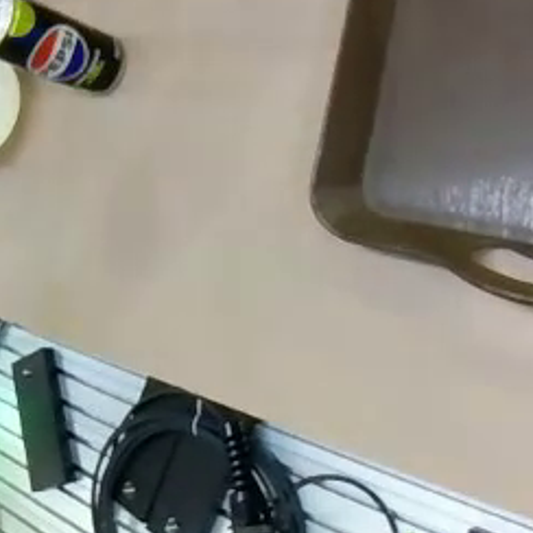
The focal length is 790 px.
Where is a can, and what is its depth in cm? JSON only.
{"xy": [14, 31], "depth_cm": 51.6}
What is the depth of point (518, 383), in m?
0.388
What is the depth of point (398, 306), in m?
0.439
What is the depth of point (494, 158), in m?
0.400
